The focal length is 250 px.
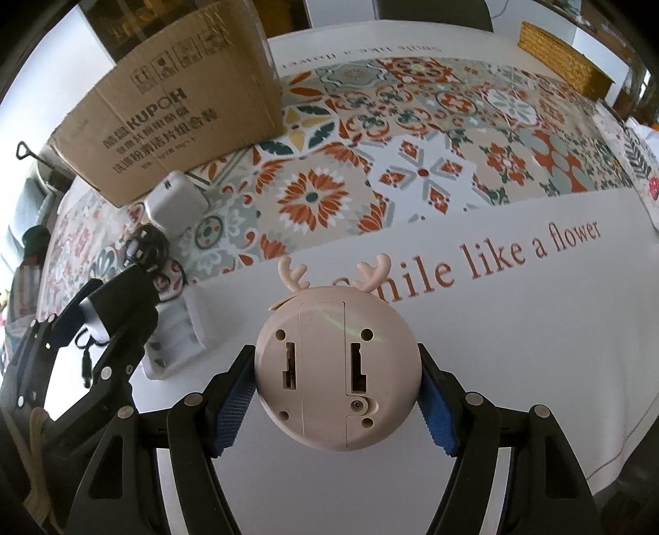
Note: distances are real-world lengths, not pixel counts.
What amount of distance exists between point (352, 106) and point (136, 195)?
0.265m

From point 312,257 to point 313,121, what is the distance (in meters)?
0.153

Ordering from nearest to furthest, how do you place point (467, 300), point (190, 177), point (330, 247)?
point (467, 300) → point (330, 247) → point (190, 177)

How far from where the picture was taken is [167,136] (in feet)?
0.550

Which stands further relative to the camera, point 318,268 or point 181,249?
point 181,249

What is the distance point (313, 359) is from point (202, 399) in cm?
4.3

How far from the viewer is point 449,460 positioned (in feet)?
0.387

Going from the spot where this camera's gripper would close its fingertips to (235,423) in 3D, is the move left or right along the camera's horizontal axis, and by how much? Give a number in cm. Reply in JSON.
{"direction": "left", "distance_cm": 3.8}

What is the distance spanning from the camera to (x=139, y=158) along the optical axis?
0.175 meters

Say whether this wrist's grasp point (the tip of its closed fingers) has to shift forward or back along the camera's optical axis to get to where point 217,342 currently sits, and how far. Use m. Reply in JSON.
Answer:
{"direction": "forward", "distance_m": 0.031}

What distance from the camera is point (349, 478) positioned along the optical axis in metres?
0.123

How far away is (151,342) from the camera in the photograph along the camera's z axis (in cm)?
15.5

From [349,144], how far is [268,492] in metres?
0.281

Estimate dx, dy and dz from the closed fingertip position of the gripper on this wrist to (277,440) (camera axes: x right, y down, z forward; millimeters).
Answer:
(-37, 64, 8)

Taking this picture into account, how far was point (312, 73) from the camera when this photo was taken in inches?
10.22

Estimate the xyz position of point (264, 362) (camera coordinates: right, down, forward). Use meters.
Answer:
(-0.027, 0.031, 0.094)

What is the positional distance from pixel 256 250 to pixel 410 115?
199 mm

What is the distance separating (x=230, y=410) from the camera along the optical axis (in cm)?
7.6

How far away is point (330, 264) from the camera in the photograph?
0.167m

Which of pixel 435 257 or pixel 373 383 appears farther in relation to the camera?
pixel 435 257

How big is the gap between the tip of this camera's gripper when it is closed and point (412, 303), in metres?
0.058

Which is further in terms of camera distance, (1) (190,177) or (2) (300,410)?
(1) (190,177)

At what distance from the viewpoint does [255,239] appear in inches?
7.16

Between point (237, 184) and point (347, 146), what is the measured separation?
0.102m

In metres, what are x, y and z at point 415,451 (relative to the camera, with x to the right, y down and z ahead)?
(0.050, 0.102, 0.124)

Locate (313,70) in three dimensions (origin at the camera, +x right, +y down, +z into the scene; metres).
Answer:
(-0.028, -0.299, 0.263)

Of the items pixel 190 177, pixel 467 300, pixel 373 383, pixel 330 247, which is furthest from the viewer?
pixel 190 177
